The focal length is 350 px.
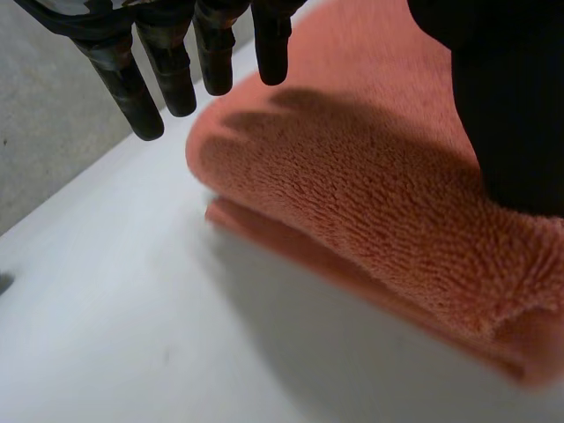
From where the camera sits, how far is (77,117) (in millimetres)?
558

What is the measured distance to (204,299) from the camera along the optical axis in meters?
0.197

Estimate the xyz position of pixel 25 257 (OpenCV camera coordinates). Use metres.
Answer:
(-0.293, 0.049, 0.391)

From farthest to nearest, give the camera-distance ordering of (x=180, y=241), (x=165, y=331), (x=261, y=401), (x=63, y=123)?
(x=63, y=123) → (x=180, y=241) → (x=165, y=331) → (x=261, y=401)

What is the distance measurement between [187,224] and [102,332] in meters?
0.090

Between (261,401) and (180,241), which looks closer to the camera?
(261,401)

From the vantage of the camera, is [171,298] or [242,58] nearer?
[171,298]

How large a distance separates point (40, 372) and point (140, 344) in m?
0.081

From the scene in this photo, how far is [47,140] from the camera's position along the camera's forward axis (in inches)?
21.43

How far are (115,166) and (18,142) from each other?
0.576ft

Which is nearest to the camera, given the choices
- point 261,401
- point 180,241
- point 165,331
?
point 261,401

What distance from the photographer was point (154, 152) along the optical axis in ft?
1.433

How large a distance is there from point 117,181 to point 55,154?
219mm

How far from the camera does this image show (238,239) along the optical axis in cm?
22.3

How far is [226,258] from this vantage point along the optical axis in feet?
0.704

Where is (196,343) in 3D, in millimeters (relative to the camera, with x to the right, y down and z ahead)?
(-44, 67, 178)

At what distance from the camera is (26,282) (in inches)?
13.02

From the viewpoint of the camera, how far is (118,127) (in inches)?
23.32

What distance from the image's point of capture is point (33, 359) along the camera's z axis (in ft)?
0.745

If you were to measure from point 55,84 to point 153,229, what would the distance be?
0.412 metres

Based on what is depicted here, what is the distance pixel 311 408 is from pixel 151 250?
166 mm

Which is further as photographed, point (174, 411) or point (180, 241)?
point (180, 241)

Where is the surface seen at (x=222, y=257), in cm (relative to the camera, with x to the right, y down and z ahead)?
(-3.8, 2.7, 21.6)
